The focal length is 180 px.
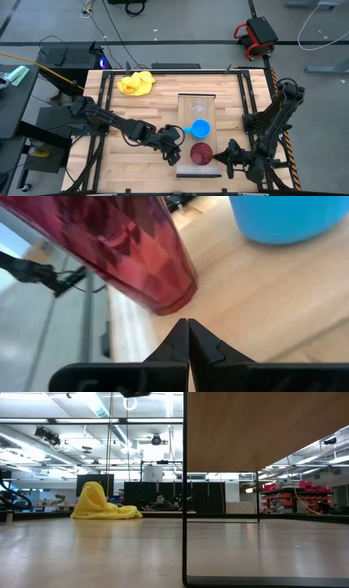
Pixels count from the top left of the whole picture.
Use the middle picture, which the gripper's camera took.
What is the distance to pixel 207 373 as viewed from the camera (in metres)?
0.066

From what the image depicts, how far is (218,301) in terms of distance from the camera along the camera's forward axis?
0.462 ft

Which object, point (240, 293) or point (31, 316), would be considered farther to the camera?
point (31, 316)

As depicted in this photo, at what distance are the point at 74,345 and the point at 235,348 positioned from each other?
2.142 m

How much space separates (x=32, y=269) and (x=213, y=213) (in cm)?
65.9

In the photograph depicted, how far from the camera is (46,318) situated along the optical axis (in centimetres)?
259.3

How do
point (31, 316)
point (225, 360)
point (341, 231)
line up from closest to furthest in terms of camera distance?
point (225, 360), point (341, 231), point (31, 316)

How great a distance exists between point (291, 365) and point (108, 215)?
10.2cm

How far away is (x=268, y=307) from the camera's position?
0.119 metres

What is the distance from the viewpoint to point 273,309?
4.59 inches

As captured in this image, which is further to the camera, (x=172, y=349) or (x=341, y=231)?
(x=341, y=231)

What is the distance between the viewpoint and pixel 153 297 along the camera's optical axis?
0.471 feet

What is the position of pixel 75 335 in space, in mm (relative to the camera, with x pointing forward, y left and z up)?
(1981, 1092, -456)

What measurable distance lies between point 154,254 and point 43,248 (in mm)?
4691

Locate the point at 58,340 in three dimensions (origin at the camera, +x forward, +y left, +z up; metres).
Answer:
(2.101, 1.377, -0.544)

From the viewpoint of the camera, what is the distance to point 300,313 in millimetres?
107

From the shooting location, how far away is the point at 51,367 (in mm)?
1864

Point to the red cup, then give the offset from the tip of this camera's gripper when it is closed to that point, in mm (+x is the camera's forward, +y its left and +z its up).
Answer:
(136, 245), offset (2, 34, 50)
